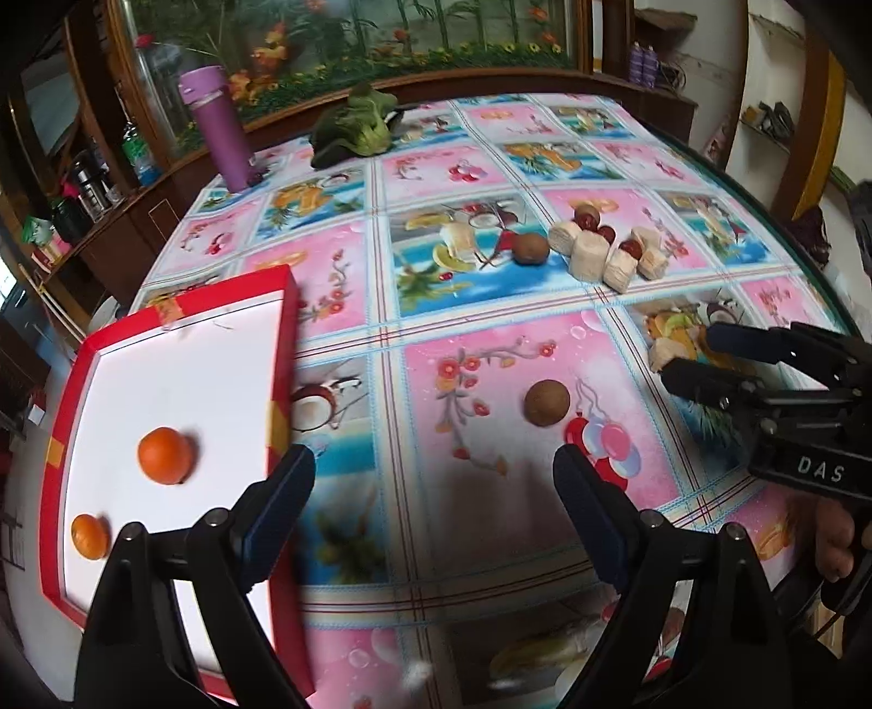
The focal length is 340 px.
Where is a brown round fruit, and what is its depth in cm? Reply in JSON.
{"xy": [546, 402], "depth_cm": 14.2}
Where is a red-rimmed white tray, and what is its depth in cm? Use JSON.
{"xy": [204, 362], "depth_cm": 19.5}
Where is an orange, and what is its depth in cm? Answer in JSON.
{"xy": [164, 454], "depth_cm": 12.8}
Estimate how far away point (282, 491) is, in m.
0.08
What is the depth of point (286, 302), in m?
0.19
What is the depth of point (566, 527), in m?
0.12
